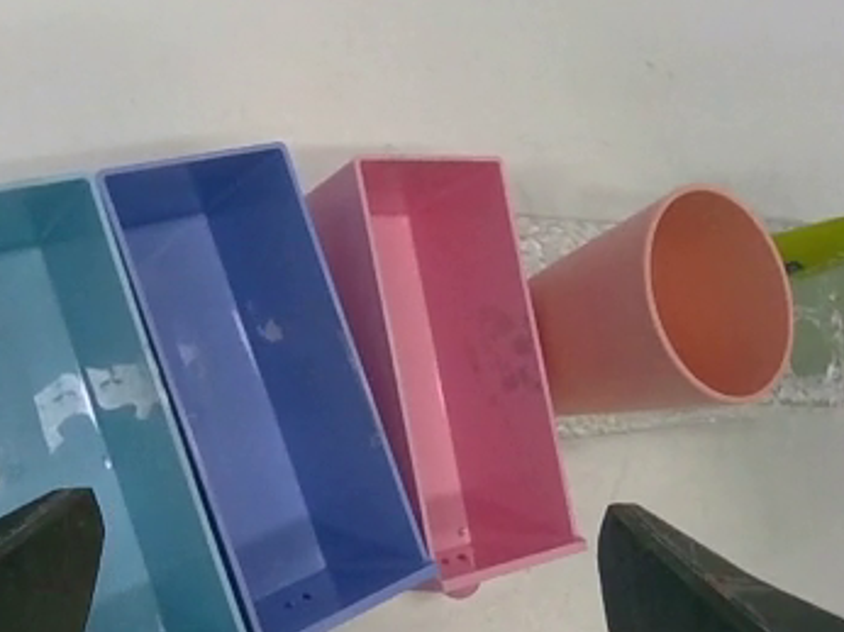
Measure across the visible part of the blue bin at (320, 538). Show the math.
Physical size ≈ 16.8 cm
Opposite edges: (192, 158), (348, 616)
Apparent size = √((348 - 192)² + (616 - 158)²) = 484 px
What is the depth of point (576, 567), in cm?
48.5
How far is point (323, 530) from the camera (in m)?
0.399
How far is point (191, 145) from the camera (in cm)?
40.7
